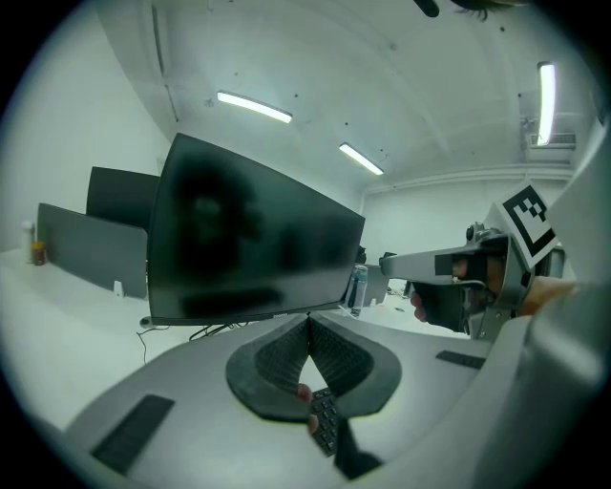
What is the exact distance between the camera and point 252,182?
27.0cm

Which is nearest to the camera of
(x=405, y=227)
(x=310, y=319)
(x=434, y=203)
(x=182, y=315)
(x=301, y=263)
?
(x=310, y=319)

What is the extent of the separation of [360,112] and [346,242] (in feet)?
9.406

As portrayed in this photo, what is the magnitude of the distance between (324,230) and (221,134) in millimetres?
3693

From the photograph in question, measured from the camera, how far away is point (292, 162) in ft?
10.682

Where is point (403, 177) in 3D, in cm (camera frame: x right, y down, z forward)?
(249.7, -169.6, 314.1)

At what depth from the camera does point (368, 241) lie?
3860 millimetres

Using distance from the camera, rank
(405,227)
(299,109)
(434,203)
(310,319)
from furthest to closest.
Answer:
(405,227) → (434,203) → (299,109) → (310,319)

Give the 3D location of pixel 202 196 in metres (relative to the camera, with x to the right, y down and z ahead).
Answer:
(-0.186, -0.083, 0.219)

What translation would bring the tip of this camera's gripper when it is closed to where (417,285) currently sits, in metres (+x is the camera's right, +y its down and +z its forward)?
(0.108, -0.009, 0.016)

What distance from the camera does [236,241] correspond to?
0.898ft

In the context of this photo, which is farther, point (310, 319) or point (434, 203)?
point (434, 203)

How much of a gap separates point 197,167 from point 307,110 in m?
3.059

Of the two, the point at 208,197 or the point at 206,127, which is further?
the point at 206,127

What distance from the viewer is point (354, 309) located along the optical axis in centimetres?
57.1

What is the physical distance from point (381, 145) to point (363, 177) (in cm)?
139.8

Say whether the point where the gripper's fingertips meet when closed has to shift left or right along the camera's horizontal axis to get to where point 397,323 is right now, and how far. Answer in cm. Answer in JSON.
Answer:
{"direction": "right", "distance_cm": 45.4}

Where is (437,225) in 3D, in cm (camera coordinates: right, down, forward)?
(276.8, -35.4, 242.5)

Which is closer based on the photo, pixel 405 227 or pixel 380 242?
pixel 405 227

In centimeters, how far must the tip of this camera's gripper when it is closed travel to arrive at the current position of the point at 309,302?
36.7

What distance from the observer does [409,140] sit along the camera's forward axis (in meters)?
2.213

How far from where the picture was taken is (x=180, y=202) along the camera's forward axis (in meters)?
0.198

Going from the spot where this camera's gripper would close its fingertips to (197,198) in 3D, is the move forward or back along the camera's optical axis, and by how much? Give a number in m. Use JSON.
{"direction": "forward", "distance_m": 0.104}

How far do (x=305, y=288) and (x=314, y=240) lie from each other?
15.0cm

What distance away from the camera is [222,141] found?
2537 millimetres

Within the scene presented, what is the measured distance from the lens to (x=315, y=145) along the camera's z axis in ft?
10.171

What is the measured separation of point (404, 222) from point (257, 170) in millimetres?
3750
